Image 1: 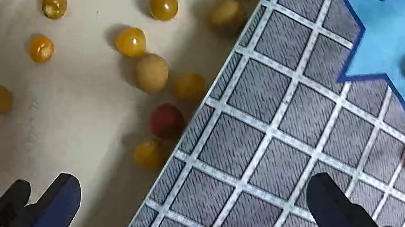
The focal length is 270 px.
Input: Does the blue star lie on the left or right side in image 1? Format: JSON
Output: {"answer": "right"}
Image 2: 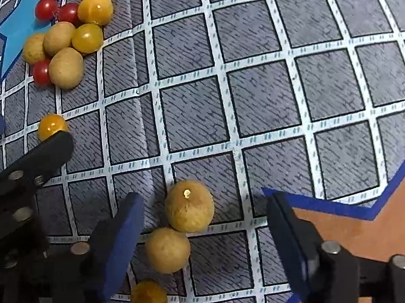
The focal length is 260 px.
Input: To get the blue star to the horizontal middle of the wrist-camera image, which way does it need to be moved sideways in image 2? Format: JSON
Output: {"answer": "right"}
